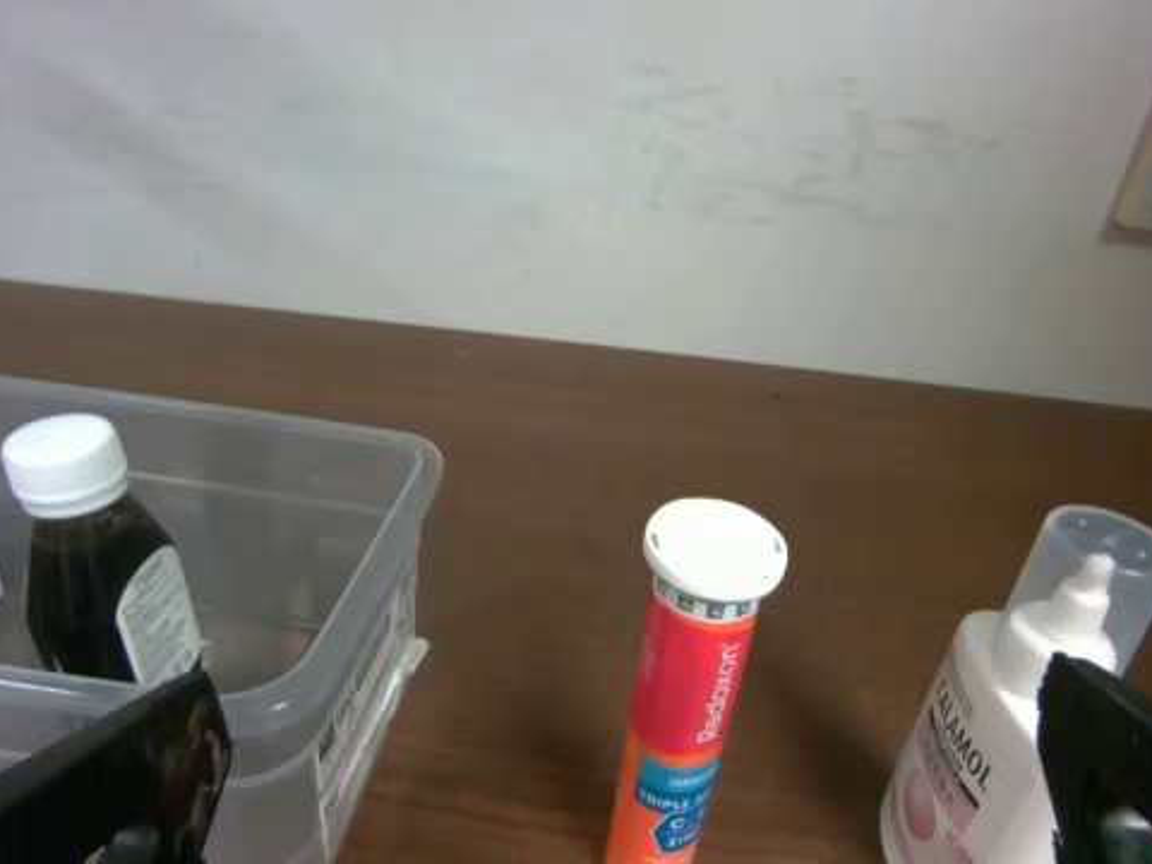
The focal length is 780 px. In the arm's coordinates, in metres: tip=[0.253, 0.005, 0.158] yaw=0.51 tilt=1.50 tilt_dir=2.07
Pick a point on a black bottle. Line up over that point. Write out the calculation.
Black bottle: pixel (109, 601)
Going straight down, the gripper lands: below the image
Gap right in the image ≈ -0.147 m
Gap up in the image ≈ 0.121 m
Image right, in the arm's axes = (cos(yaw), sin(yaw)) = (cos(0.51), sin(0.51)) = (0.873, 0.488)
Image up, in the arm's axes = (-sin(yaw), cos(yaw)) = (-0.488, 0.873)
Move = gap right × image right + gap up × image up = -0.147 × (0.873, 0.488) + 0.121 × (-0.488, 0.873) = (-0.187, 0.034) m
Target = tip + move = (0.253, 0.005) + (-0.187, 0.034) = (0.066, 0.039) m
Distance to move = √((-0.187)² + 0.034²) = 0.190 m
Lined up to begin with (within 0.02 m)? 0.190 ≥ 0.02, so no
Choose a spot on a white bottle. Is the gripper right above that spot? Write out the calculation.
White bottle: pixel (968, 814)
Going straight down, the gripper lands: below the image
Gap right in the image ≈ 0.115 m
Gap up in the image ≈ 0.073 m
Image right, in the arm's axes = (cos(yaw), sin(yaw)) = (cos(0.51), sin(0.51)) = (0.873, 0.488)
Image up, in the arm's axes = (-sin(yaw), cos(yaw)) = (-0.488, 0.873)
Move = gap right × image right + gap up × image up = 0.115 × (0.873, 0.488) + 0.073 × (-0.488, 0.873) = (0.065, 0.120) m
Target = tip + move = (0.253, 0.005) + (0.065, 0.120) = (0.318, 0.125) m
Distance to move = √(0.065² + 0.120²) = 0.136 m
Lined up (within 0.02 m)? 0.136 ≥ 0.02, so no
